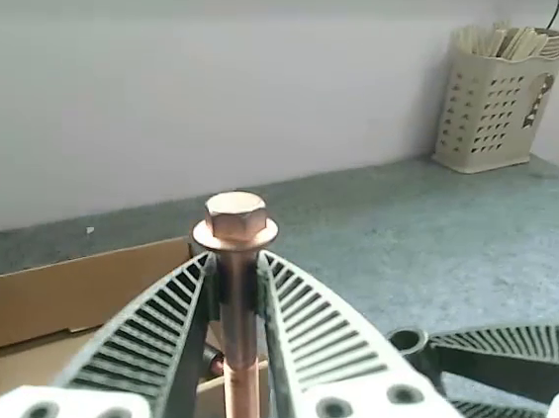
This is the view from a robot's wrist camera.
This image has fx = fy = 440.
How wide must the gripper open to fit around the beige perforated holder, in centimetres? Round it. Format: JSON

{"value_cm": 15}

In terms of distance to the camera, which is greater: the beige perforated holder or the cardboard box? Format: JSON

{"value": "beige perforated holder"}

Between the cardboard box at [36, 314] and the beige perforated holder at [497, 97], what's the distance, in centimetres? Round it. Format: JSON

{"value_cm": 60}

